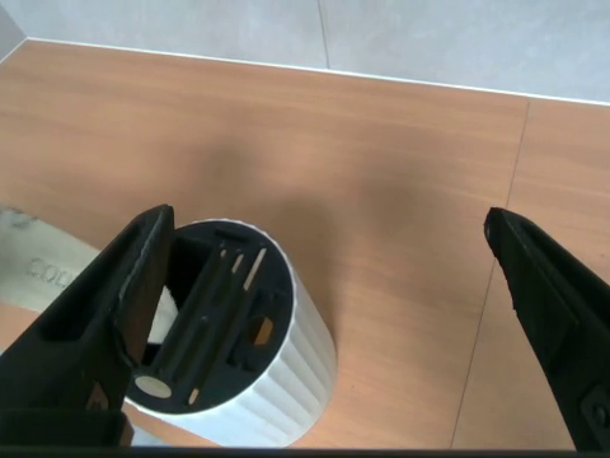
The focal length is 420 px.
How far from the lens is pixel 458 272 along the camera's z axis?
48.9cm

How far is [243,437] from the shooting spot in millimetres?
312

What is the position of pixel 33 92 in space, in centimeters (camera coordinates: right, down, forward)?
(-58.9, -29.7, 89.7)

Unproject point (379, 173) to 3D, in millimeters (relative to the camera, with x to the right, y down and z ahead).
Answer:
(104, -78, 587)

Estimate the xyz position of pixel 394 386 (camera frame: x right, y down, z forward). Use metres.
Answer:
(0.092, 0.162, 0.432)

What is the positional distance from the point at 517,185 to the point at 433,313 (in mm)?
215

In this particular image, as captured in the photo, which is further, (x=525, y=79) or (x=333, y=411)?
(x=525, y=79)

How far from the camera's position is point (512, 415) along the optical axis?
1.311ft

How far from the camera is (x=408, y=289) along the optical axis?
19.19 inches

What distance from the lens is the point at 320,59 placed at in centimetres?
71.0

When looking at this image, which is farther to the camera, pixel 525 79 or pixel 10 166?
pixel 10 166

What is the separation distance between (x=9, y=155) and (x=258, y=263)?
2.413 feet

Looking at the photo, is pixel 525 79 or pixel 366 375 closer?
pixel 366 375

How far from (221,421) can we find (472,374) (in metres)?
0.272

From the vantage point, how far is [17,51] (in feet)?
3.219

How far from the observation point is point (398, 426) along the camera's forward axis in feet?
1.346

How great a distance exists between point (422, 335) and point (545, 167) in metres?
0.289

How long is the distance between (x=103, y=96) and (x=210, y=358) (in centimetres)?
74.5

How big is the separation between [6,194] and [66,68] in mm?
355

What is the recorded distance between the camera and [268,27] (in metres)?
0.694

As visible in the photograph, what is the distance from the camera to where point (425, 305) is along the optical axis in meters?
0.474

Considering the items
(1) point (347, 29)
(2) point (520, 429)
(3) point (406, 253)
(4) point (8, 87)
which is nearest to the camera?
(2) point (520, 429)

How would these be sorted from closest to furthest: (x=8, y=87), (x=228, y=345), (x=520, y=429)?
(x=228, y=345)
(x=520, y=429)
(x=8, y=87)
